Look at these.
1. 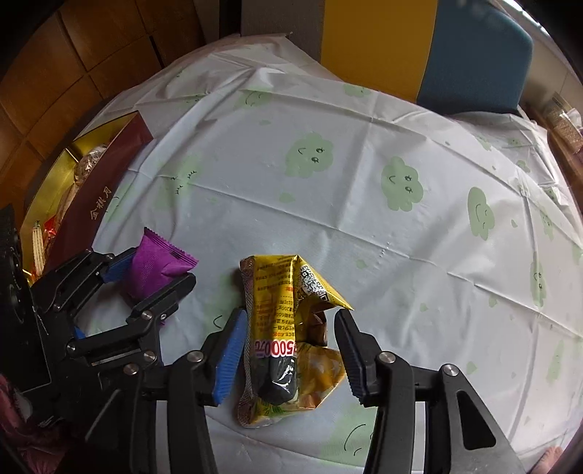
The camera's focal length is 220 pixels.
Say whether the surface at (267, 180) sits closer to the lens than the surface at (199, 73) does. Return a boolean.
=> True
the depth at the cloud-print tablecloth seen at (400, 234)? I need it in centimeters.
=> 17.0 centimetres.
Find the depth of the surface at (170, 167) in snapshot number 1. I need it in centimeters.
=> 21.3 centimetres.
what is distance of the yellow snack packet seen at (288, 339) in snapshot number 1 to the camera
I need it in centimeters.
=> 11.6 centimetres.
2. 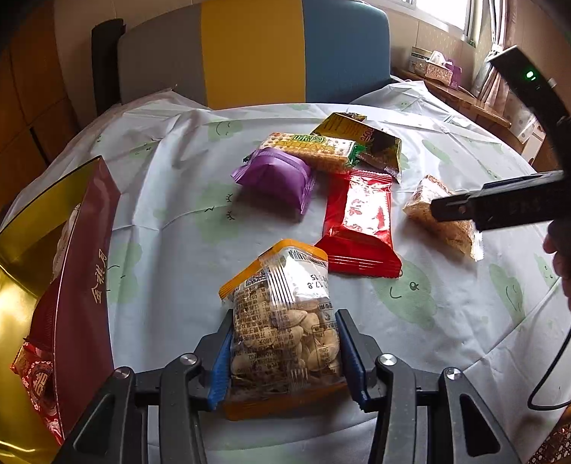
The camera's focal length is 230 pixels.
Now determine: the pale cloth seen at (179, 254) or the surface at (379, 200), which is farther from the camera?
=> The surface at (379, 200).
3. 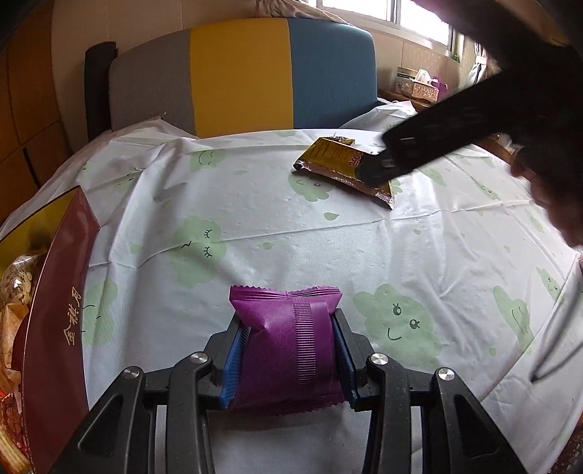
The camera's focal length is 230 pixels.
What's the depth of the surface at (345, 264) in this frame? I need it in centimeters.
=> 15.9 centimetres.
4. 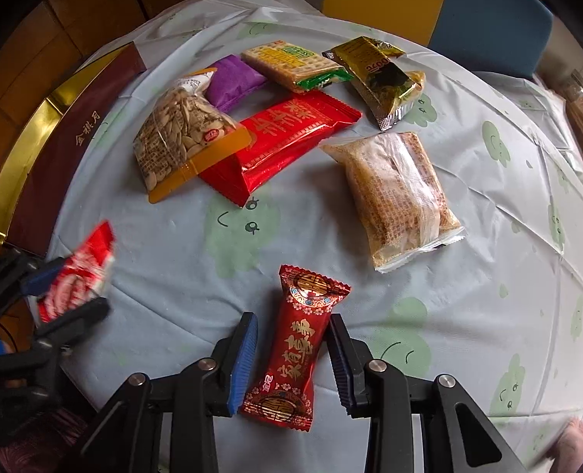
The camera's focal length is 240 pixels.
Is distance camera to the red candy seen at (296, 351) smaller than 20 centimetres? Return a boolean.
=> True
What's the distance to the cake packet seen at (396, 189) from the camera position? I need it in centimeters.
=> 12.3 centimetres.
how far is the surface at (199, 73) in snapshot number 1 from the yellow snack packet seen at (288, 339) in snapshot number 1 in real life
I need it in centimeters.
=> 52.4 centimetres.
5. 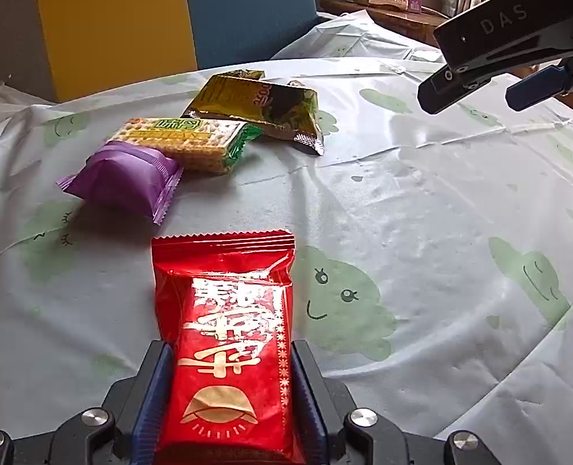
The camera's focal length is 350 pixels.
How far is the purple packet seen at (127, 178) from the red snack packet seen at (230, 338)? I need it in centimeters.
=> 11.1 centimetres.
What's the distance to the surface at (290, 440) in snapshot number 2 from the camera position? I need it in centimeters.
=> 7.9 centimetres.
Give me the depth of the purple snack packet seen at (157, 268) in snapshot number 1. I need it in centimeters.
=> 13.7 centimetres.
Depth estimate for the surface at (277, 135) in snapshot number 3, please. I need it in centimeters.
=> 34.9 centimetres.
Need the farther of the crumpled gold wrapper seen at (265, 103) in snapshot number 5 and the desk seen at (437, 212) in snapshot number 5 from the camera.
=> The crumpled gold wrapper.
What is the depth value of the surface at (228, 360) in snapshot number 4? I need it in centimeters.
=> 7.7 centimetres.
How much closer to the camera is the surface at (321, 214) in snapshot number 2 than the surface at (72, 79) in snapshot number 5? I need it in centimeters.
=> 54.0 centimetres.
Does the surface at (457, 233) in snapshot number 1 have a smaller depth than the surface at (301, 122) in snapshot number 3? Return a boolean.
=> True
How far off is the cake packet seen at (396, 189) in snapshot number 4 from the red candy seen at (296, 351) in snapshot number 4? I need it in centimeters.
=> 10.1 centimetres.
